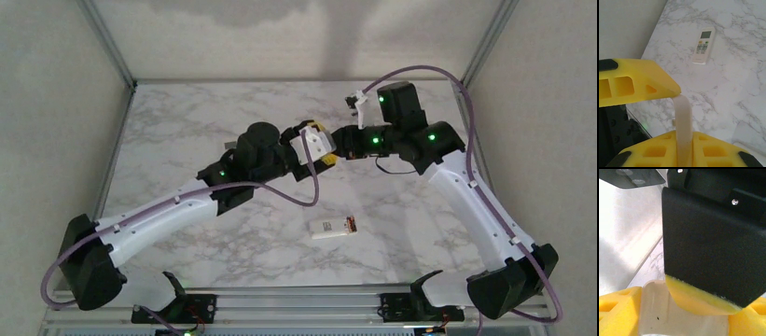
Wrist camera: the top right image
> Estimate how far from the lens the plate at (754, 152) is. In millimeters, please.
314
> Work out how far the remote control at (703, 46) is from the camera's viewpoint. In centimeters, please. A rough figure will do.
46
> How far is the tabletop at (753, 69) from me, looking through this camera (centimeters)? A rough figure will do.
36
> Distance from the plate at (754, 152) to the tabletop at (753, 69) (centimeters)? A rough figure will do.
20
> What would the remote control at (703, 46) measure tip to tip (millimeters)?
134
